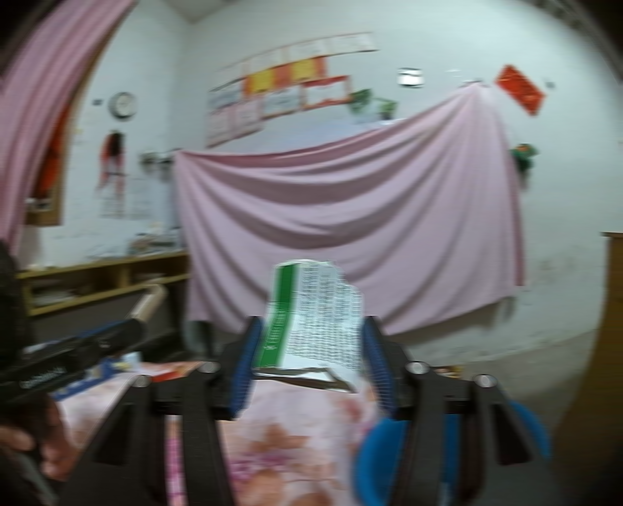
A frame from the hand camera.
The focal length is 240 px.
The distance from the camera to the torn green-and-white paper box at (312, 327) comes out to 11 cm.
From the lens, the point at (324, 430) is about 23 cm away.
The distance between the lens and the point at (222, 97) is 125 cm.
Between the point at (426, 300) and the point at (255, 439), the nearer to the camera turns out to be the point at (255, 439).
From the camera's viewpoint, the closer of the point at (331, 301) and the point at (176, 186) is the point at (331, 301).
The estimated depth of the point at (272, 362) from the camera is 10 cm.
